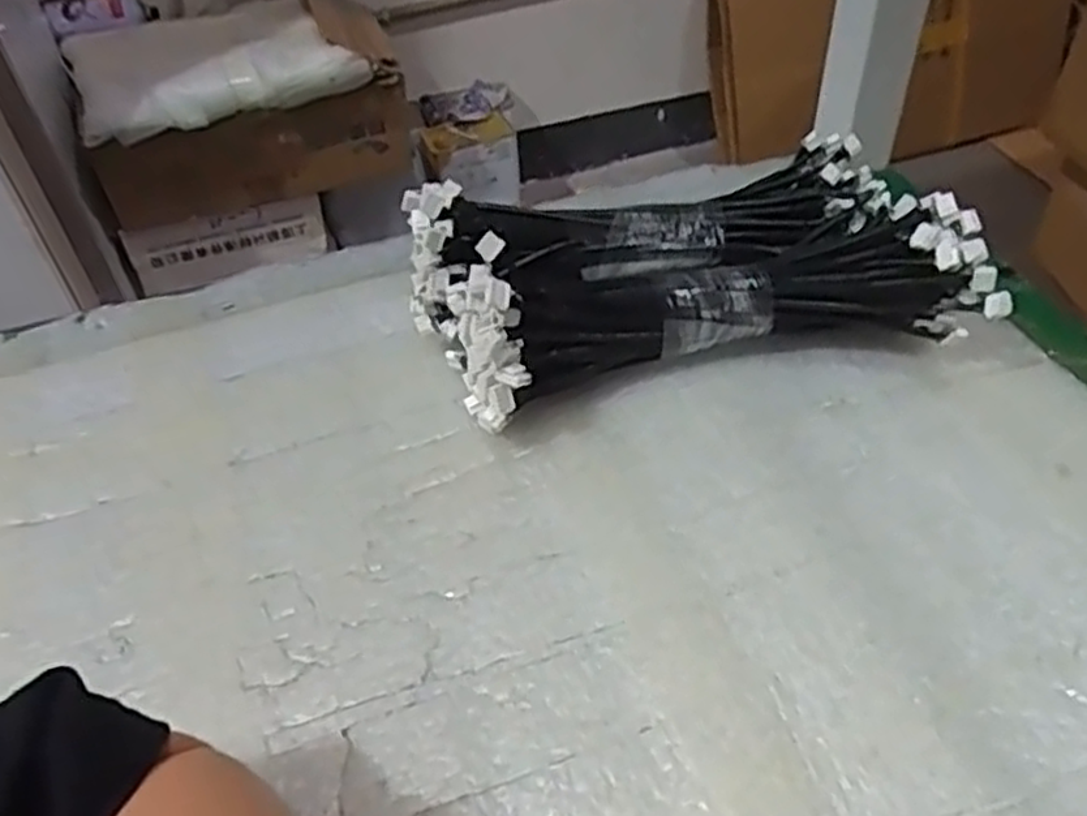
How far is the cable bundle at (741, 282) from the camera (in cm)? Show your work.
Edge pixels: (414, 324), (974, 210)
Physical span: about 30.2 cm
Apparent span = sqrt((974 - 414)^2 + (324 - 210)^2) = 571 px
Focal length: about 900 px
Distance = focal length * physical span / apparent span = 900 * 30.2 / 571 = 47.6 cm
